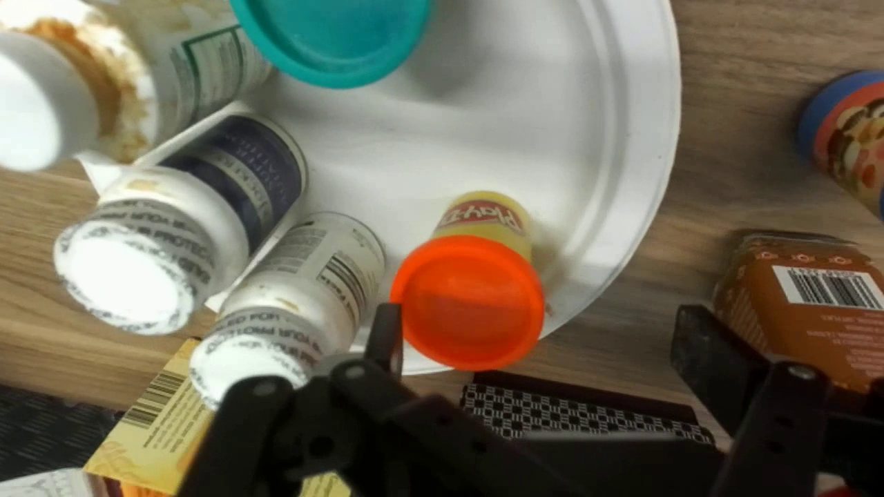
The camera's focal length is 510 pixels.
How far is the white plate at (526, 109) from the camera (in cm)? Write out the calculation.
Actual span ≈ 13.7 cm
Opposite edges: (309, 168), (670, 168)
Apparent span = 670 − 309 = 361 px
Depth = focal length × actual span ÷ apparent span = 510 × 13.7 ÷ 361 = 19.4 cm
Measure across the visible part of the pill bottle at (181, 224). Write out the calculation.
Actual span ≈ 8.9 cm
Opposite edges: (91, 313), (279, 128)
Apparent span = √((279 − 91)² + (313 − 128)²) = 264 px
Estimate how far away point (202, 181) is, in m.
0.153
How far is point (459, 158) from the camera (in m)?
0.196
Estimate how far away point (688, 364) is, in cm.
15.1
